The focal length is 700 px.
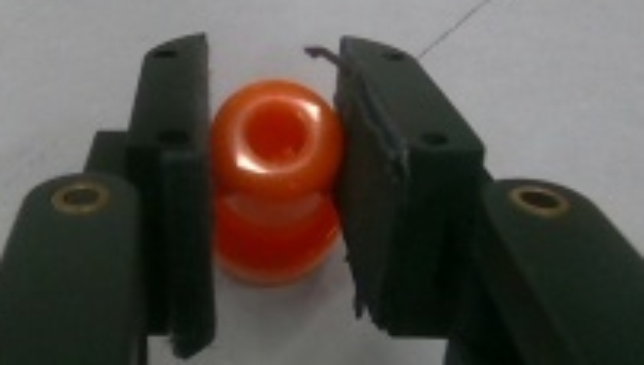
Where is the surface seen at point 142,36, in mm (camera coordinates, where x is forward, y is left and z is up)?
(135, 36, 29)

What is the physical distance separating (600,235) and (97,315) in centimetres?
5.1

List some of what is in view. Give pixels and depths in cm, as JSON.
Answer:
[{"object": "small glossy orange spool", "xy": [277, 177], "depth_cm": 10.2}]

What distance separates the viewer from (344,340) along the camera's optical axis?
11.8 cm

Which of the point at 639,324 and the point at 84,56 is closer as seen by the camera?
the point at 639,324

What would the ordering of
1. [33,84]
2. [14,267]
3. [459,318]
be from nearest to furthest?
1. [14,267]
2. [459,318]
3. [33,84]

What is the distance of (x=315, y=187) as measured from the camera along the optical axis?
105 mm

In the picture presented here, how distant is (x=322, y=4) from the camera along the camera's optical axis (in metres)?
0.140

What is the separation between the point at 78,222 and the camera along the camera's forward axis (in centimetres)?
7.0

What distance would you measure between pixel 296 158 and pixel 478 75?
0.163ft

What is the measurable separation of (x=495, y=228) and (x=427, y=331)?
0.91 inches

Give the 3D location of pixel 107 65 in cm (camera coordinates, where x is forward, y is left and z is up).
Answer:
(13.2, 4.2, 2.3)

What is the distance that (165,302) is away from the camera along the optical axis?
8.5 centimetres

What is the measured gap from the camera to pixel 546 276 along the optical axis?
0.226 ft

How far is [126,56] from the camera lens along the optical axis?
0.133 metres

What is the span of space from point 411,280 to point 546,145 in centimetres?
5.5

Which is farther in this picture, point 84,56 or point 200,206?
point 84,56

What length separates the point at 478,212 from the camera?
3.18 inches
